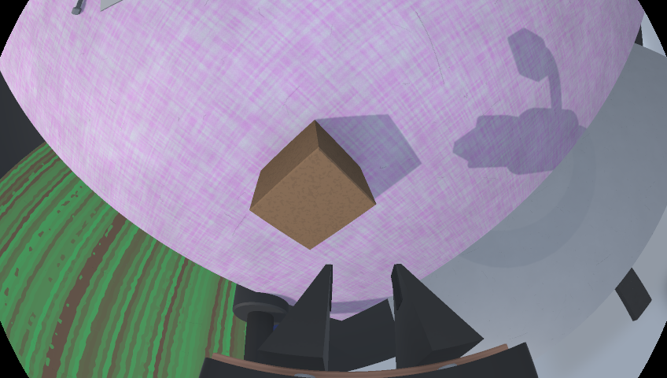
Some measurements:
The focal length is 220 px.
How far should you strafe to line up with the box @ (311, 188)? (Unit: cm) 2.7 centimeters left.
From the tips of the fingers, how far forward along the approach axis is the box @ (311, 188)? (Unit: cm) ~5.5 centimeters.
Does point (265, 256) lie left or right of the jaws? Left.
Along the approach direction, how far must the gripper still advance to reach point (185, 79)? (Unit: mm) ~87 millimeters.
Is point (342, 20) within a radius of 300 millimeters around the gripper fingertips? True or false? True.
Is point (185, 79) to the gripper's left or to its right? Left.
